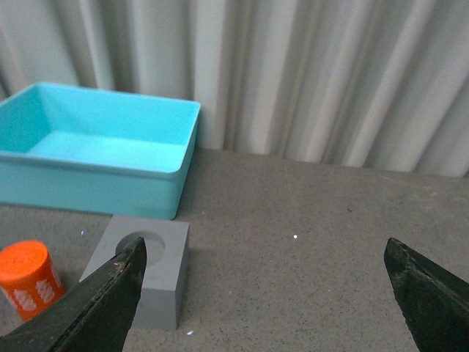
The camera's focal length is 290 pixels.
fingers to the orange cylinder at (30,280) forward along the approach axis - 4.2 in
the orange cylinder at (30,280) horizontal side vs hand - Left
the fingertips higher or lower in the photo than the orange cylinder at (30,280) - Higher
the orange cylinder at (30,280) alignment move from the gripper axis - Left: 7.7 in, down: 5.7 in
